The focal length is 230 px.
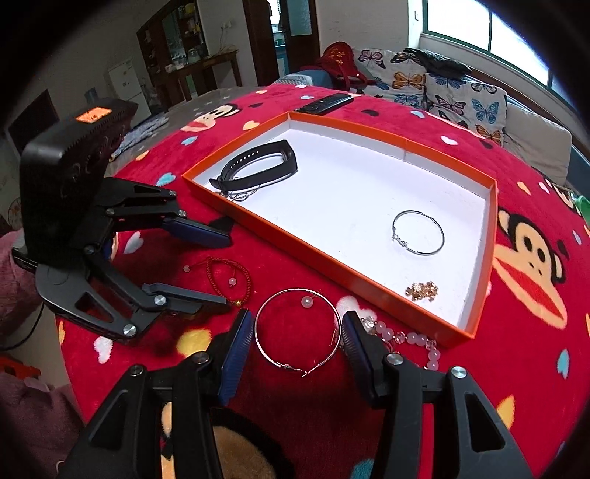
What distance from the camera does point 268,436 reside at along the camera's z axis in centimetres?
10.2

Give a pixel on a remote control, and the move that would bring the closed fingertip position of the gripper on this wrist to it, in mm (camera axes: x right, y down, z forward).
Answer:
[325, 102], offset (50, -303, 202)

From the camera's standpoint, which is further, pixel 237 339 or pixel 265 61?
pixel 265 61

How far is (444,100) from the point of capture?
3.121 feet

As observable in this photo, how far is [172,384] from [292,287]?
10.7cm

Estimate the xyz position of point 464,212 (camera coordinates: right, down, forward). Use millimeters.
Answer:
(169, -42, 178)

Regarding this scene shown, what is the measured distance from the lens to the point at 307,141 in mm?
277

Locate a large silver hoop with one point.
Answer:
(295,328)

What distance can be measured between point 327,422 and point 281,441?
0.030 m

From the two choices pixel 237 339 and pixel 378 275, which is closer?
pixel 237 339

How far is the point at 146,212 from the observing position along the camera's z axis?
0.476 feet

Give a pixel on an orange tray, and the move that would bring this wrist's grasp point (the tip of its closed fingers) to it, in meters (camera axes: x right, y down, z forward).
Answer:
[332, 271], offset (0.022, -0.026, 0.015)

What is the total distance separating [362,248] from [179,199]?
0.691 feet

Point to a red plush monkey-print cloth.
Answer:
(535, 332)

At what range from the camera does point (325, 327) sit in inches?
5.51

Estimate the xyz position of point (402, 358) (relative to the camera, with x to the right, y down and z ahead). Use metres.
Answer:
(0.041, 0.040, 0.074)

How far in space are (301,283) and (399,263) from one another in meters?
0.075

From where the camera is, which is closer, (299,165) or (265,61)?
(299,165)

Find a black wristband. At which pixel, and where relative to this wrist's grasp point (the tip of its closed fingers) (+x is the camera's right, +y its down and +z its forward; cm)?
[258, 165], offset (-4.6, -14.4, 12.6)

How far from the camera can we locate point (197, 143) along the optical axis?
0.320 m

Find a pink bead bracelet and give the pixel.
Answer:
[413, 339]

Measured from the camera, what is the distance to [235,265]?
17.4 cm

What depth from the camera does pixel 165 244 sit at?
0.647 feet
